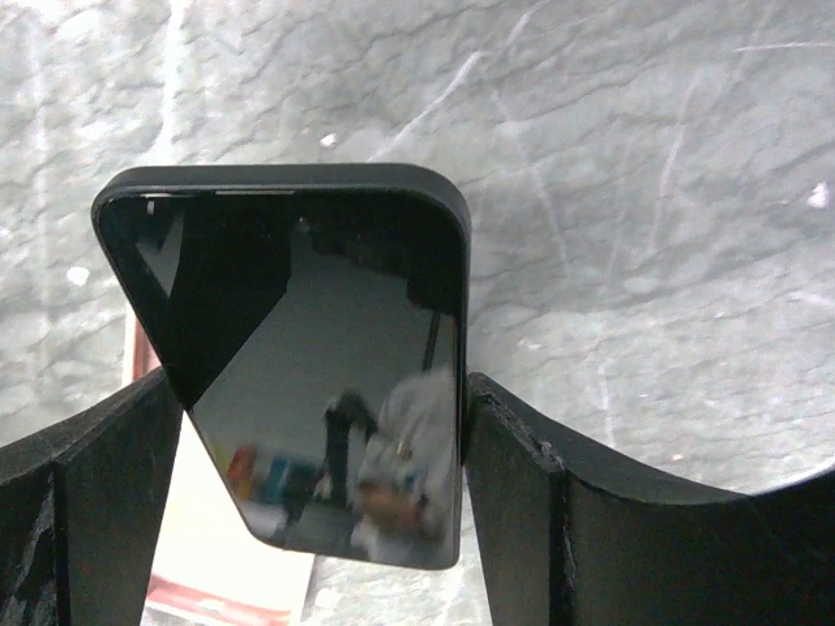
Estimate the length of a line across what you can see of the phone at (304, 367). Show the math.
Real span ≈ 6.7 cm
Edges: (163, 367), (465, 367)
Apparent span = 465 − 163 = 302 px
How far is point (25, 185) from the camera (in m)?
0.182
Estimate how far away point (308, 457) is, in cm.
14.6
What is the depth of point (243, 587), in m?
0.237
